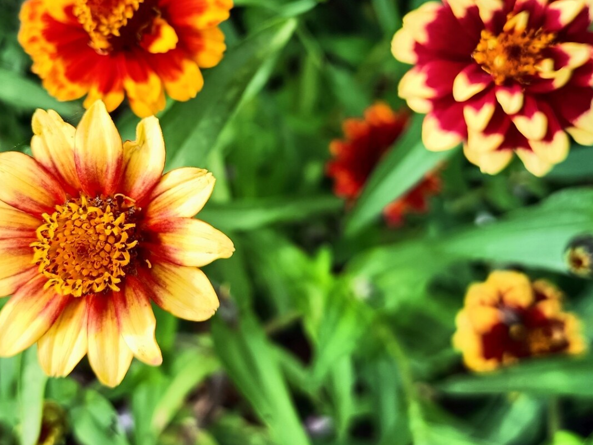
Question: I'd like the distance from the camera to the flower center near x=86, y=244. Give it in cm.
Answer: approx. 15 centimeters

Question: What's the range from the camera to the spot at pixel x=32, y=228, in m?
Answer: approx. 0.16 meters

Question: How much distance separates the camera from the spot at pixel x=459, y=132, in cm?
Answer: approx. 17 centimeters

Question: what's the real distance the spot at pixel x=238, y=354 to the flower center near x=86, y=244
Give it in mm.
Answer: approx. 89 millimeters

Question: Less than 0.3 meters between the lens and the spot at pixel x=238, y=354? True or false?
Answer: true

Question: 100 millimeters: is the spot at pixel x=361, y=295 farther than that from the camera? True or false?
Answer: true

